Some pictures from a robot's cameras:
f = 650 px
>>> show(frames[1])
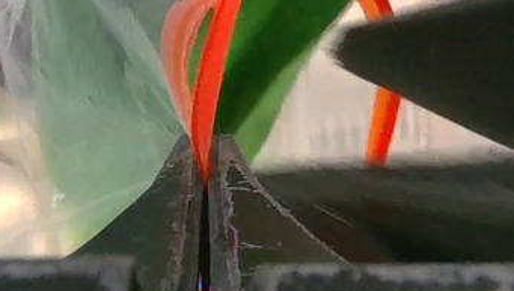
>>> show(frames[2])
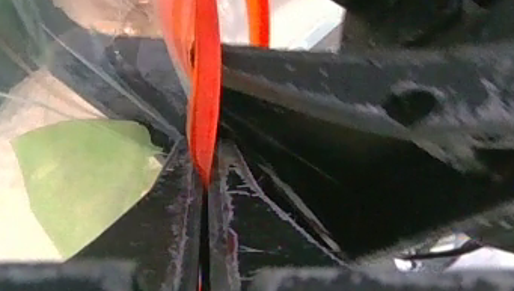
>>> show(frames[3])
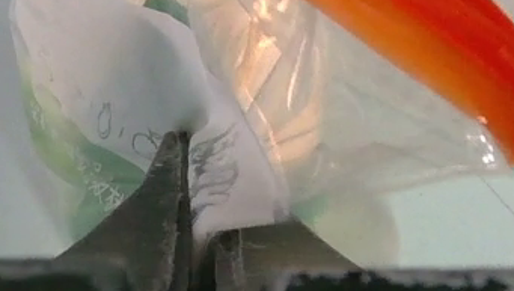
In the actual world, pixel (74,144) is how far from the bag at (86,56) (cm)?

approx 2.7 centimetres

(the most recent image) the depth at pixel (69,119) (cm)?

It's roughly 16.3 centimetres from the lens.

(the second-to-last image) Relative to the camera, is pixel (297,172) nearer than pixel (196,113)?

No

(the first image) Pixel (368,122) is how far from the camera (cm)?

48.1 centimetres or so.

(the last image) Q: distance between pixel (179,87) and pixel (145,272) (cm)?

Around 6.0 centimetres.

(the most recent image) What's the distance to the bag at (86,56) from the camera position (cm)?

The depth is 14.9 centimetres.

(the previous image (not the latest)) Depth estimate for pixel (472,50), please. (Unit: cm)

It's 11.8 centimetres away.

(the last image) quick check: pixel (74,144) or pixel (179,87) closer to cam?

The nearer one is pixel (179,87).

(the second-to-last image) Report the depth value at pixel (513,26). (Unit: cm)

Maybe 14.7 centimetres.

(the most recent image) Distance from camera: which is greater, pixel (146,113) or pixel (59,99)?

I think pixel (59,99).

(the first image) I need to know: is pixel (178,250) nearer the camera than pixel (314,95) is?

Yes

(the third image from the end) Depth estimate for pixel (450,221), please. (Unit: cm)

Somewhere near 13.3 centimetres.

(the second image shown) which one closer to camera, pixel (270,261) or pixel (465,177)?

That would be pixel (270,261).

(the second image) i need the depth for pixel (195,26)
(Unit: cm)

It's 12.3 centimetres away.

